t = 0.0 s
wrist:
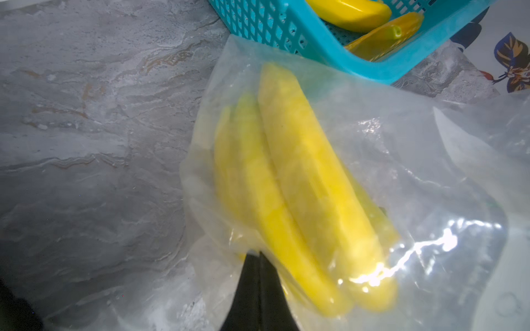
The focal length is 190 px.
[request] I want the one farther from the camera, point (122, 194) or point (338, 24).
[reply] Point (338, 24).
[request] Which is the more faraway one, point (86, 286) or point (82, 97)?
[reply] Point (82, 97).
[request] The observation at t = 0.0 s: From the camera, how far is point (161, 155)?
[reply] Roughly 15.6 centimeters.
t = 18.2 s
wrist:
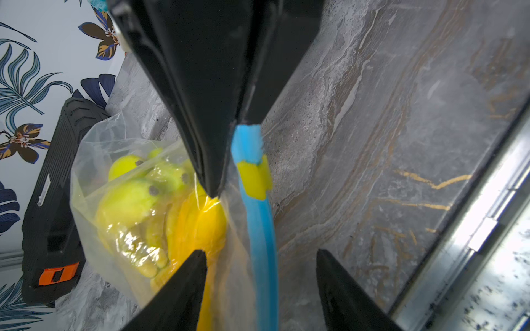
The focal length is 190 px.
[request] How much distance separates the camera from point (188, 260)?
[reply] Roughly 8.6 centimeters.
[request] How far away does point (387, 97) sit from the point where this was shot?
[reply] Roughly 15.3 centimeters.
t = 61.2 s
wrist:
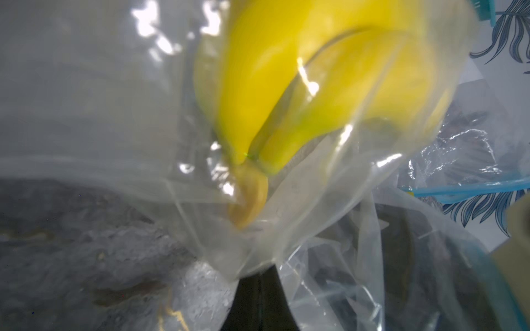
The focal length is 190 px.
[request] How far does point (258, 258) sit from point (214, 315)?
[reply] Roughly 6.0 centimeters.
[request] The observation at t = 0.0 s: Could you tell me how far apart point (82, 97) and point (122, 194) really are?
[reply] Roughly 8.5 centimeters.
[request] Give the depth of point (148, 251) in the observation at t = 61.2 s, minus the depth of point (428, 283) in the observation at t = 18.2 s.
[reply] -2.9 centimeters.
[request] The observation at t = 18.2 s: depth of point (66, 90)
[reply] Roughly 48.9 centimeters.
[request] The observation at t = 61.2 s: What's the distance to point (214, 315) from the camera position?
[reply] Roughly 11.3 centimeters.
